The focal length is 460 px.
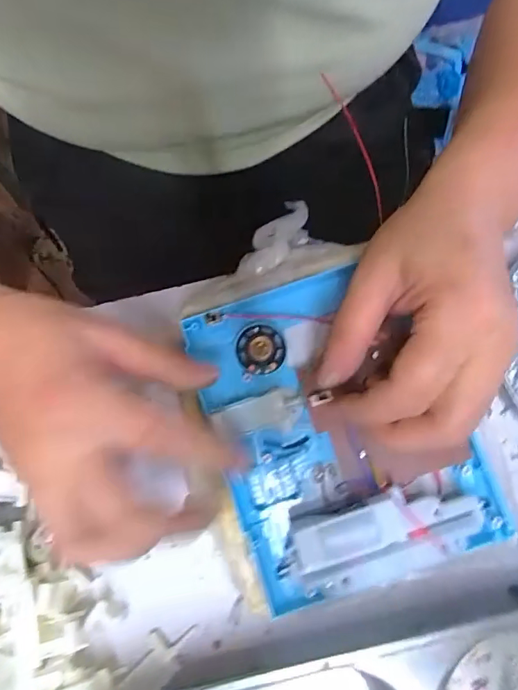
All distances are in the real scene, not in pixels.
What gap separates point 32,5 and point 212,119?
0.308 ft

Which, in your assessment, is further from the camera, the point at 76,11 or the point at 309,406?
the point at 309,406

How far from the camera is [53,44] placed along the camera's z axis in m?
0.187

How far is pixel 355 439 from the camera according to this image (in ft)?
0.808

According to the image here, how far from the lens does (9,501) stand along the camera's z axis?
272 millimetres

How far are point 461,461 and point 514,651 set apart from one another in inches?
4.52

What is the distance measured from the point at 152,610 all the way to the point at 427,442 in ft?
0.631

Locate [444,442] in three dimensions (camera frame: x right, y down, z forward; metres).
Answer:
(0.081, 0.043, 0.200)

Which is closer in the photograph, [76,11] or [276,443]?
[76,11]

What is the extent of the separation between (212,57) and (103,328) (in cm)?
13.2

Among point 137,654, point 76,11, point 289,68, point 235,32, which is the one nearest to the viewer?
point 76,11

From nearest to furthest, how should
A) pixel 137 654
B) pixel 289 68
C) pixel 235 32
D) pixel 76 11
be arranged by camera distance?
pixel 76 11 < pixel 235 32 < pixel 289 68 < pixel 137 654

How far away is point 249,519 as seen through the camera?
0.784ft

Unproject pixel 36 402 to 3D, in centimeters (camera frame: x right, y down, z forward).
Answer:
(-9.3, 2.4, 19.2)

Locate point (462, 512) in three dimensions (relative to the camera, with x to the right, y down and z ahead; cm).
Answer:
(10.0, 8.2, 22.3)

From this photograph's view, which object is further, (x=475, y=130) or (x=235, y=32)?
(x=475, y=130)

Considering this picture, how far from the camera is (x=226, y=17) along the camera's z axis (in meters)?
0.195

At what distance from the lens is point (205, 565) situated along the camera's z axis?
278 millimetres

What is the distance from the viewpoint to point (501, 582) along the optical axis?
0.258m

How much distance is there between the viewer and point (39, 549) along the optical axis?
26.1 cm

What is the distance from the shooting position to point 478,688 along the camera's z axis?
252 mm

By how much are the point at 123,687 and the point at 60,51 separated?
1.026 ft

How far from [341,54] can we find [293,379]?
17.0 cm
